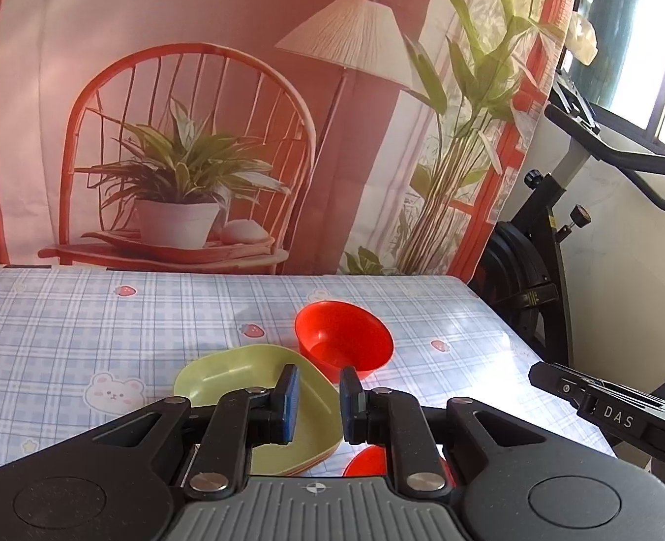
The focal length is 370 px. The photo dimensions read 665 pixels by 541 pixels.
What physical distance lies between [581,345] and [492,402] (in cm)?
76.9

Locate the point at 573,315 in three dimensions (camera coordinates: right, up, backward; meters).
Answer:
(0.778, -0.134, -0.992)

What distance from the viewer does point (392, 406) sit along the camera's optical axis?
9.2 centimetres

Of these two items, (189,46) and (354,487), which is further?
(189,46)

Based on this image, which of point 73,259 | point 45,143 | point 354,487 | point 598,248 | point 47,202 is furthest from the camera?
point 598,248

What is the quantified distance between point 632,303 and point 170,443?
3.935 ft

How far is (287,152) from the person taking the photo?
22.65 inches

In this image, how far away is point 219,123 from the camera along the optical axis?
502 mm

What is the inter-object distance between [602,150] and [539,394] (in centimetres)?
43.4

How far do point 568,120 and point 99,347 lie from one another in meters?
0.839

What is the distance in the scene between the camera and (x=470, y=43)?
1.809ft

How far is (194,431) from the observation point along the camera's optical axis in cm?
8.5

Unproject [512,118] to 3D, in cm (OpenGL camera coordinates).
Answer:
(39.4, 33.3, -68.5)

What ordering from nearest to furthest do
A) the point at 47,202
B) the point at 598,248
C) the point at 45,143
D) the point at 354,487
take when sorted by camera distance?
1. the point at 354,487
2. the point at 45,143
3. the point at 47,202
4. the point at 598,248

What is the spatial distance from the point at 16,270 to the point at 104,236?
0.555ft

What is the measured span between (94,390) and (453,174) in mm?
722

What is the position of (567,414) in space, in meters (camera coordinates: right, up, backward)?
(0.375, -0.221, -0.461)

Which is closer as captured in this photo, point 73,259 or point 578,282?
point 73,259

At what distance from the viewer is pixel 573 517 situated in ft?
0.135

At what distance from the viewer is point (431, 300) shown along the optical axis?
628 mm

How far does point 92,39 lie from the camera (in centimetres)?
34.8

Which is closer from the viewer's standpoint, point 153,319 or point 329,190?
point 153,319

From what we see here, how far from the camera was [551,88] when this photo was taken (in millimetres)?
687
